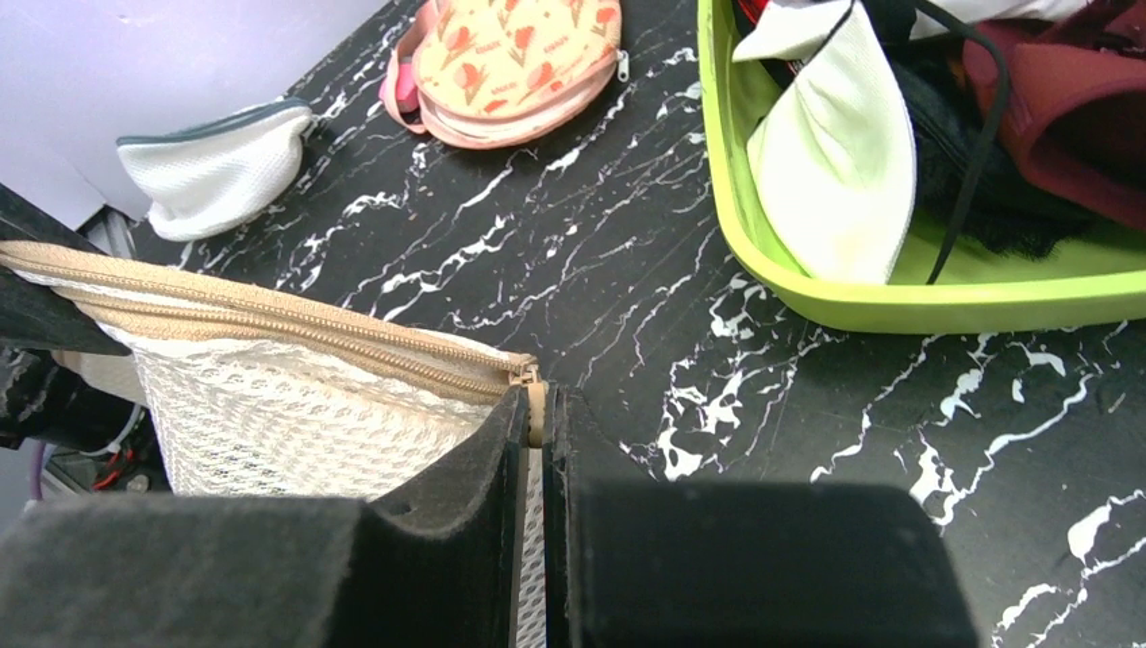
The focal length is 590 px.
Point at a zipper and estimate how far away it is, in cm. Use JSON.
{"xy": [270, 317], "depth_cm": 13.3}
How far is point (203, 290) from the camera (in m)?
0.130
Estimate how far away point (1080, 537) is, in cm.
24.2
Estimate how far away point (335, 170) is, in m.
0.546
